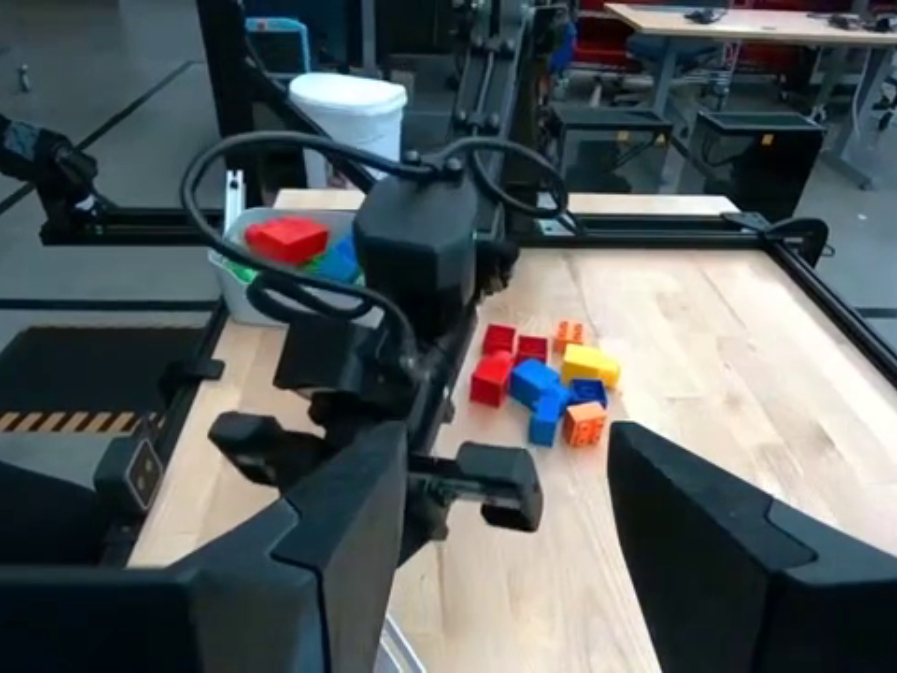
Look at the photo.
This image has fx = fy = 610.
- distance, fingertips to the small orange block at (585, 417): 44.9 cm
